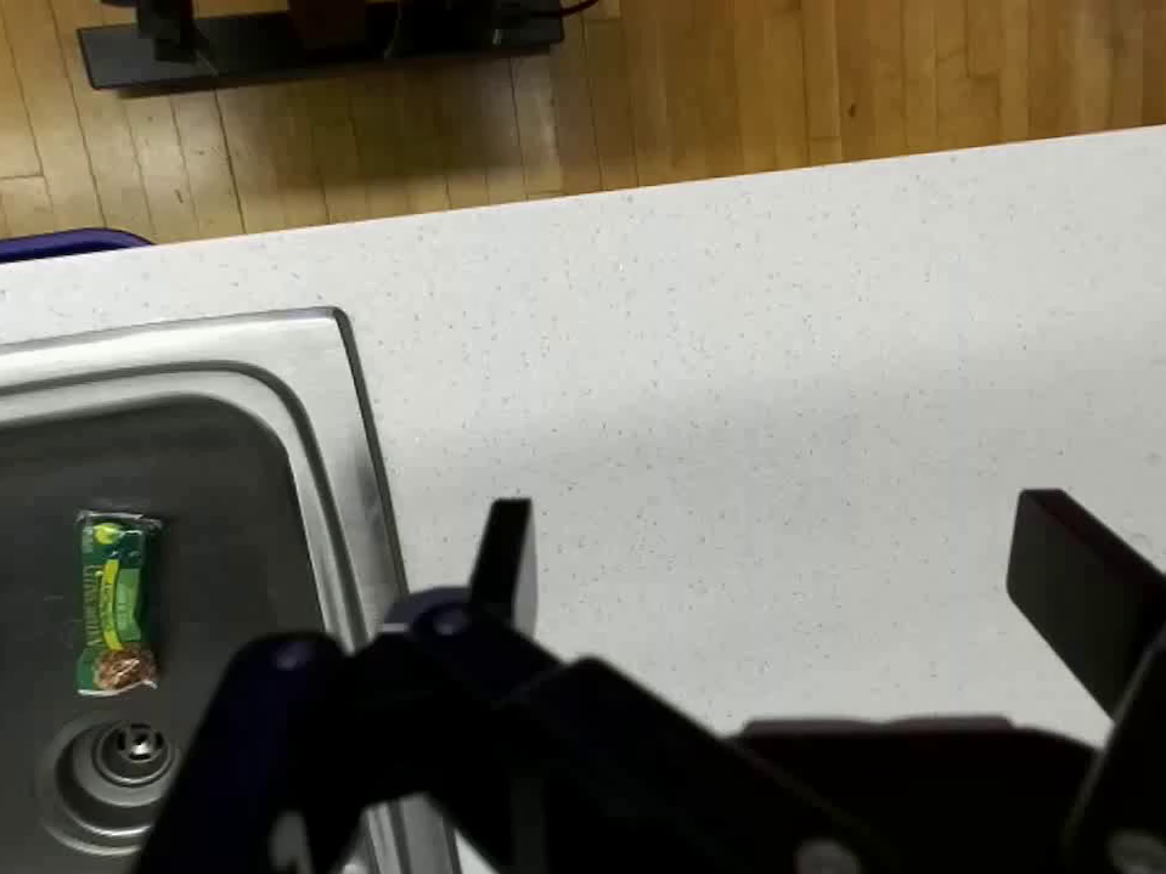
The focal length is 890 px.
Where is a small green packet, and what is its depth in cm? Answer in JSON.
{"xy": [114, 601], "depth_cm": 58.6}
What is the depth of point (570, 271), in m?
0.512
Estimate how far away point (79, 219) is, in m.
1.199
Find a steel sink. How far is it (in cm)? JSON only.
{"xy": [305, 353], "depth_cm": 48.1}
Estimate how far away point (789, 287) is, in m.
0.547
